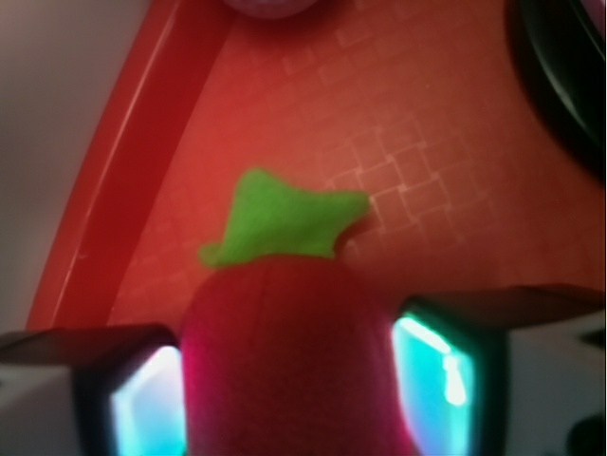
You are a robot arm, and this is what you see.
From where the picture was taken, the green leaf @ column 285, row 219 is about 8 centimetres away.
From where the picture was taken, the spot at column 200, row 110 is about 10 centimetres away.
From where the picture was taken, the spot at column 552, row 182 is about 7 centimetres away.
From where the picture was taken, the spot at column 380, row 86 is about 8 centimetres away.
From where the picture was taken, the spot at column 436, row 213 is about 8 centimetres away.
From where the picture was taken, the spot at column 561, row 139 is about 7 centimetres away.
